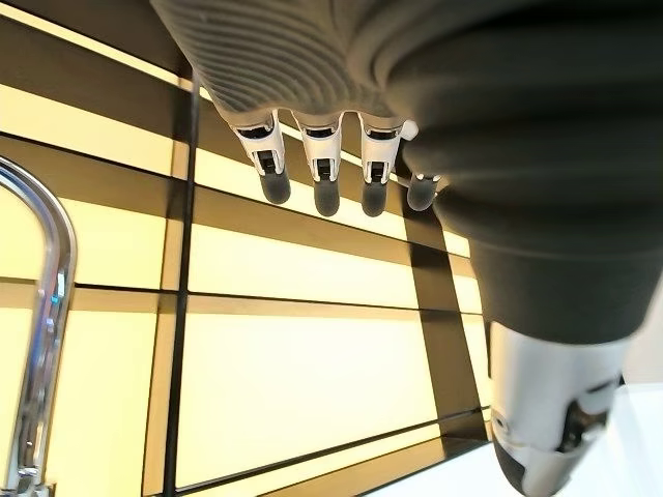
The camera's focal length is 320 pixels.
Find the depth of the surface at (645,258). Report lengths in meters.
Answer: 0.052 meters.
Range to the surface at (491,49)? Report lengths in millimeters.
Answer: 45 millimeters.
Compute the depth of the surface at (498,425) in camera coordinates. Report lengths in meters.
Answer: 0.097 meters.
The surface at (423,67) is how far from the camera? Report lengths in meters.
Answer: 0.054 meters.
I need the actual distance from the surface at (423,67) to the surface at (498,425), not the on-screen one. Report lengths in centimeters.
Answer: 9.7 centimeters.
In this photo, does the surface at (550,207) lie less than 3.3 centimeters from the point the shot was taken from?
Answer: No.
